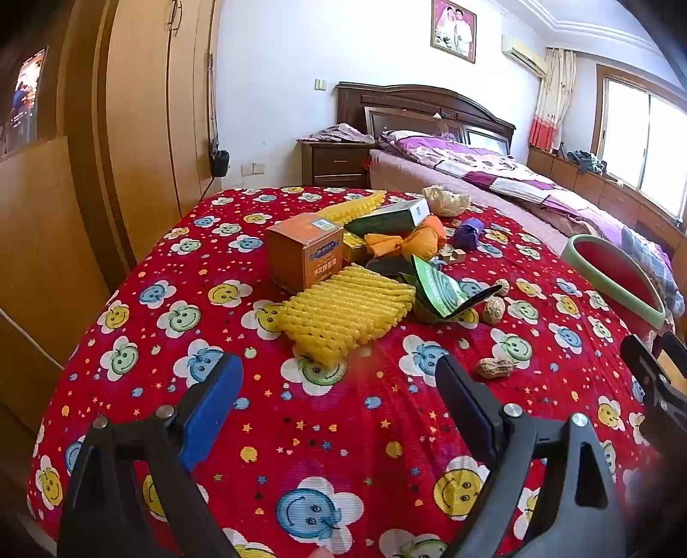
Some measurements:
Need depth of the spot at [268, 356] from the camera. approximately 15.7 centimeters
how far away is the spot at [122, 219] from the camera in this shot approximately 35.7 centimeters
Can you tell how much farther the camera is from the spot at [243, 174] than from the spot at [319, 443]? approximately 166.8 centimeters
For this image, determine the depth of the spot at [375, 70]. approximately 157.8 centimeters
how far apart the spot at [122, 219] and the spot at [113, 268] approximately 9.8 centimeters
Which has the larger distance to the camera, the spot at [364, 111] or the spot at [113, 268]? the spot at [364, 111]
